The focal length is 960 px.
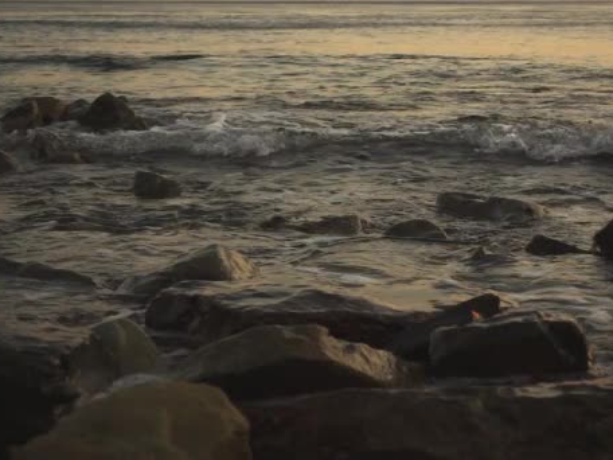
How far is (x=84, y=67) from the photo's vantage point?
77.7ft

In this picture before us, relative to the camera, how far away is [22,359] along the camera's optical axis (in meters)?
3.32

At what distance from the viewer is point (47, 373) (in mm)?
3294

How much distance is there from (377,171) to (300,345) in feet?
22.0

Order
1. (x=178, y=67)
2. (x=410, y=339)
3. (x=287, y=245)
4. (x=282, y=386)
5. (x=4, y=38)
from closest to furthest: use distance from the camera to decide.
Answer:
(x=282, y=386)
(x=410, y=339)
(x=287, y=245)
(x=178, y=67)
(x=4, y=38)

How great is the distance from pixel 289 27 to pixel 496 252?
4230cm

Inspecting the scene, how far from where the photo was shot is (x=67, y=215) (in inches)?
296

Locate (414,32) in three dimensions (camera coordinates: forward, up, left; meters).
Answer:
(41.94, 8.61, -4.73)

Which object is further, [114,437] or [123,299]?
[123,299]

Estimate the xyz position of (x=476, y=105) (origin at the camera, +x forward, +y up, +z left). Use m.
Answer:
(15.61, 2.03, -2.77)

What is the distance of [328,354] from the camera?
3.33 metres

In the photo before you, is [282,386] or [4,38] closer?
[282,386]

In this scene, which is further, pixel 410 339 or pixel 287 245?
pixel 287 245

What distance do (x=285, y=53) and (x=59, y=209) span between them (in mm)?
21437

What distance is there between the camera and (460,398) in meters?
3.08

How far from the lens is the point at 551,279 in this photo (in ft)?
17.8

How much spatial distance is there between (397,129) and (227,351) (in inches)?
375

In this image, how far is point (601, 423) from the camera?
301 cm

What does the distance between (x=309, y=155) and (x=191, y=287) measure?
6781mm

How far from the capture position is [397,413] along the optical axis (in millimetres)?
3006

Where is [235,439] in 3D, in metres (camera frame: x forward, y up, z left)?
(2.92, -0.63, 0.21)

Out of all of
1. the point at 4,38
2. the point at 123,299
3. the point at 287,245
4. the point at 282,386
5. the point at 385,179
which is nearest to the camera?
the point at 282,386

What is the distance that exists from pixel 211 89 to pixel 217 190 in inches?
392
